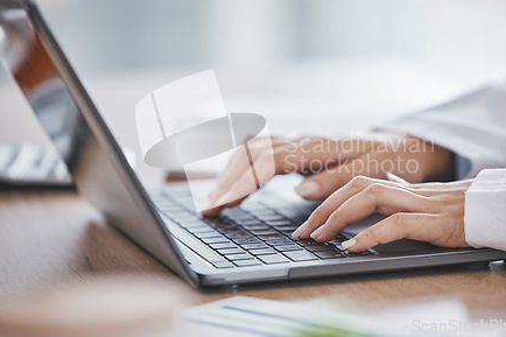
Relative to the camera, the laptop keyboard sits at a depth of 93.7 centimeters.
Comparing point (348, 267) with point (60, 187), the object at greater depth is point (60, 187).
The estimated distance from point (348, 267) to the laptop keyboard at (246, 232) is 12.8 centimeters.
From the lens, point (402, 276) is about 84.9 centimeters away.
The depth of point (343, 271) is 83.6 centimeters.
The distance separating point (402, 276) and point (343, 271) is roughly 4.9 centimeters.
